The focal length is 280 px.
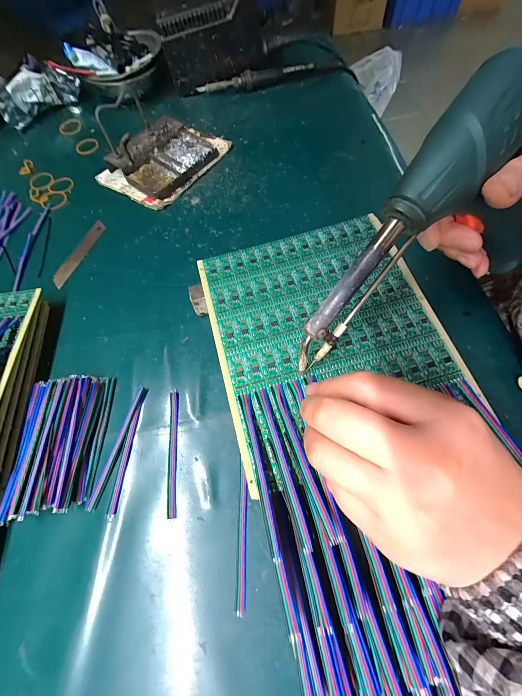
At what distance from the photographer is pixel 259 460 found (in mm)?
178

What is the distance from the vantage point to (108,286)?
0.983 ft

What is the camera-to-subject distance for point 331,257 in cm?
24.0

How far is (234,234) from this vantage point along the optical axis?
31.9 centimetres

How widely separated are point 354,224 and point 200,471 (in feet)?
0.81

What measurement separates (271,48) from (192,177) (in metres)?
0.27

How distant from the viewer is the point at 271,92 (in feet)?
1.44

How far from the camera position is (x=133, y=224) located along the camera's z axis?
1.100ft

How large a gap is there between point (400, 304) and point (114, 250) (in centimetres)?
31.1

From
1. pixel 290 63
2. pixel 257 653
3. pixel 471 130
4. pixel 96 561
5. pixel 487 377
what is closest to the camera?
pixel 471 130

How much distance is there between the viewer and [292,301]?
225 millimetres

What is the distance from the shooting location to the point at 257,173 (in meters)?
0.36

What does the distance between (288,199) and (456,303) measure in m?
0.22

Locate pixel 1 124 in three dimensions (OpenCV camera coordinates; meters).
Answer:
(-0.407, -0.349, 0.436)

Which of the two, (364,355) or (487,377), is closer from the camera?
(364,355)

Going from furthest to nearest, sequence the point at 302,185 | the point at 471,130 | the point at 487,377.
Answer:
1. the point at 302,185
2. the point at 487,377
3. the point at 471,130

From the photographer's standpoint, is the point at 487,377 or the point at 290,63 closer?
the point at 487,377

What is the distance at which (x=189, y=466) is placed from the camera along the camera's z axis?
8.56 inches

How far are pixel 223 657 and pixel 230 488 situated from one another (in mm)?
92

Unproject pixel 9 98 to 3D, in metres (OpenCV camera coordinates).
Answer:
(-0.368, -0.365, 0.407)

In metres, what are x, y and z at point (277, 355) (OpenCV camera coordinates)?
(0.013, 0.006, 0.208)

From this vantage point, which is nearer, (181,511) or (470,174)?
(470,174)

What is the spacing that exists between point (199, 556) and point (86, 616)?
81 millimetres
